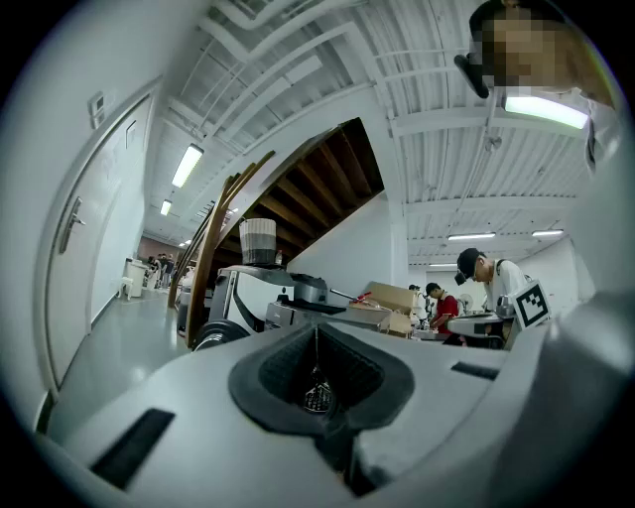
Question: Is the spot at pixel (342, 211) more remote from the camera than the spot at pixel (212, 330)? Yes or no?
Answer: Yes.

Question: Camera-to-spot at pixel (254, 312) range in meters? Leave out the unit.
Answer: 1.03

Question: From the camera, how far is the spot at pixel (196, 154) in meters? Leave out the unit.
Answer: 1.35

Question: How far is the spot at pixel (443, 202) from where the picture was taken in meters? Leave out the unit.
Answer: 2.29

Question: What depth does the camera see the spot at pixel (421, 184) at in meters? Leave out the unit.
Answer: 2.01

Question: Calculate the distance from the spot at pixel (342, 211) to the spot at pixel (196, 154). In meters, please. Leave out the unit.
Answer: 2.18

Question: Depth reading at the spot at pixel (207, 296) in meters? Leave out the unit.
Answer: 1.83

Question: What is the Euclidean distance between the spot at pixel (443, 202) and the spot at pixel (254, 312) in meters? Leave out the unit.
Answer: 3.46

